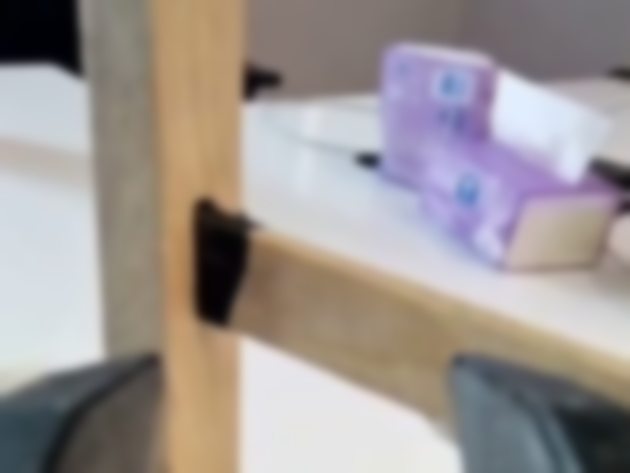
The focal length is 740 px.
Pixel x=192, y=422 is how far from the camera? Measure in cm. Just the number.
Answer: 17.3
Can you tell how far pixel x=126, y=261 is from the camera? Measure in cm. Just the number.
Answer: 16.3
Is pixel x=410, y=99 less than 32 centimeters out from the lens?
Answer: No
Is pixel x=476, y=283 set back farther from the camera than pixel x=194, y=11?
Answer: Yes
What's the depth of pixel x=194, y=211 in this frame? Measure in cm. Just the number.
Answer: 16.4
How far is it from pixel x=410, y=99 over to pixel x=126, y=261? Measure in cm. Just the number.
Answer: 53.2
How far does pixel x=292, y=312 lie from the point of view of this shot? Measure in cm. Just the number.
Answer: 16.1
